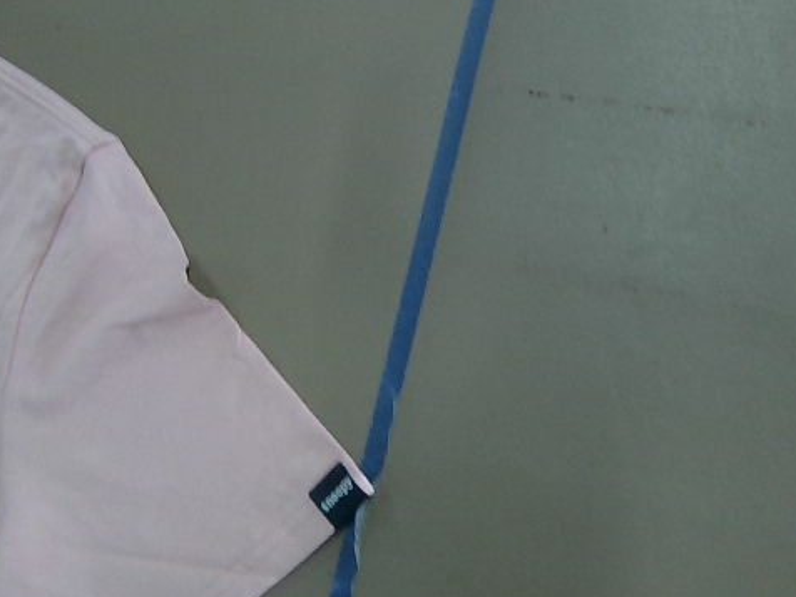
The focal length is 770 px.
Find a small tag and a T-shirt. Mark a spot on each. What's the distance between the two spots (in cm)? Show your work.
Small tag: at (336, 495), depth ≈ 32.8 cm
T-shirt: at (106, 464), depth ≈ 34.8 cm
Gap in the image plane ≈ 10.6 cm
Depth gap = 34.8 − 32.8 = 2.0 cm
Straight-line distance = √(gap in the image plane² + depth gap²) = √(10.6² + 2.0²) = 10.8 cm
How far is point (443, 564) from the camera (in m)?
0.32
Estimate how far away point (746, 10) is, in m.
0.34
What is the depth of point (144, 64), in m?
0.39
